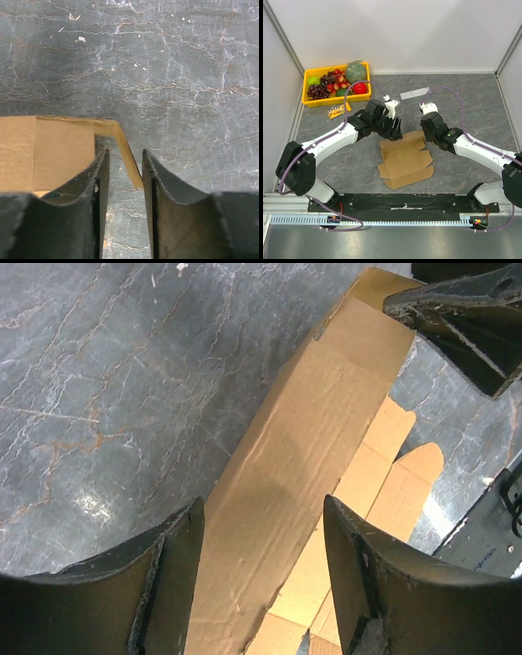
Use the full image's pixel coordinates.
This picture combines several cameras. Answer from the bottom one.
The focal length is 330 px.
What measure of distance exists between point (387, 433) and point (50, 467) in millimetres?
264

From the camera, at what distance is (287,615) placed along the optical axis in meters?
0.285

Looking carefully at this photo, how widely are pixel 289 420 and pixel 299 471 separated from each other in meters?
0.027

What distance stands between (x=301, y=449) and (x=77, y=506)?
159 mm

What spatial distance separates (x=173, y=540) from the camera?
0.099 m

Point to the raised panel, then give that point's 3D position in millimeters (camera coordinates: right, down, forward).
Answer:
(313, 428), at (27, -16, 174)

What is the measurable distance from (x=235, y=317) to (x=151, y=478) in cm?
13.4

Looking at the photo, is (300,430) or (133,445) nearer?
(300,430)

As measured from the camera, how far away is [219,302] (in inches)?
9.60

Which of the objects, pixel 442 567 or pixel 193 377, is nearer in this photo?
pixel 442 567

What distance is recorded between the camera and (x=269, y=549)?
17.0 centimetres

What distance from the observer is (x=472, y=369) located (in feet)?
0.562

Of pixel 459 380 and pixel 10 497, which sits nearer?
pixel 10 497

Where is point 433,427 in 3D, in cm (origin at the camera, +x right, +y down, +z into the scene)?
(17.2, -3.2, 32.6)

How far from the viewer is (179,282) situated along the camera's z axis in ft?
0.765

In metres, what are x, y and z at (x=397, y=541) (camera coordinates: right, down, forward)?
(0.040, 0.024, 0.095)

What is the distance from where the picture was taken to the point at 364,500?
300 mm

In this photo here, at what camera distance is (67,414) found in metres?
0.218
